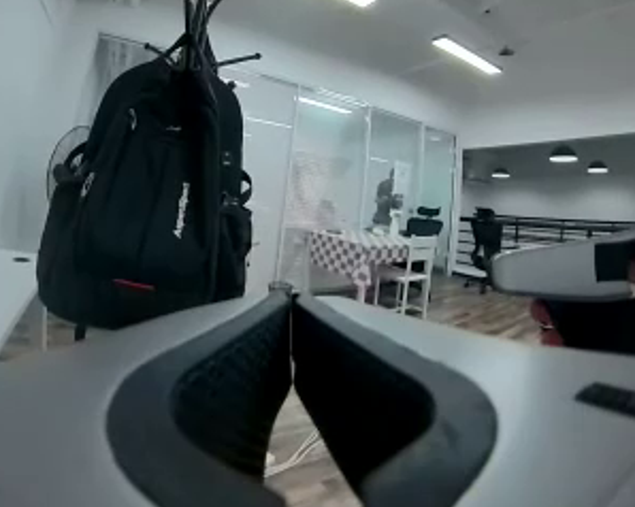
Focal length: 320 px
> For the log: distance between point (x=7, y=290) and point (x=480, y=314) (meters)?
4.08
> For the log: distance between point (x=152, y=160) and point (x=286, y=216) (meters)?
3.16
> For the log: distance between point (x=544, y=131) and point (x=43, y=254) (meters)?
5.29
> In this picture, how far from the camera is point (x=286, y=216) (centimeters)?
366
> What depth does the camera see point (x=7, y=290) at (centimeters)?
68
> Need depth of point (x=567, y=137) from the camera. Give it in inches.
144
